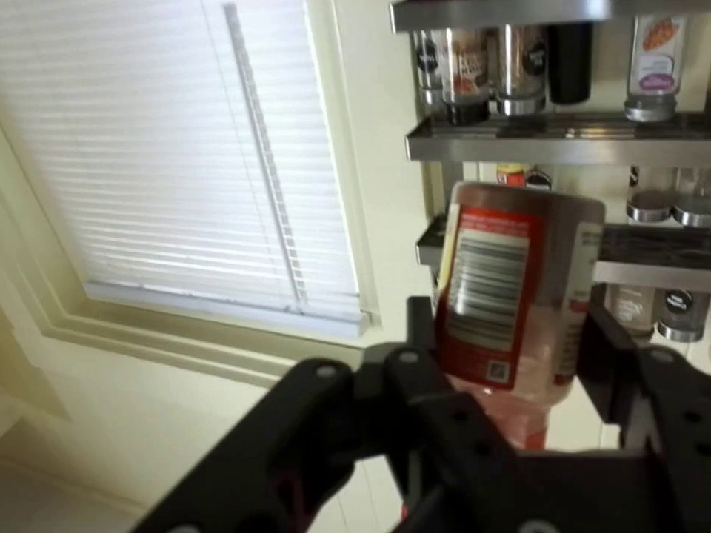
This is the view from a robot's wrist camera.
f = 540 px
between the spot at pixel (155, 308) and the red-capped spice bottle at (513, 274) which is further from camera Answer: The spot at pixel (155, 308)
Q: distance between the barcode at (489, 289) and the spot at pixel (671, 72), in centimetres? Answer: 40.1 centimetres
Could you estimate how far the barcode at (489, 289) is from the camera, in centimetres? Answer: 14.2 centimetres
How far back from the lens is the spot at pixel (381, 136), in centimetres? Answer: 62.5 centimetres
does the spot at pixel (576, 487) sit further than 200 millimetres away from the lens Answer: No
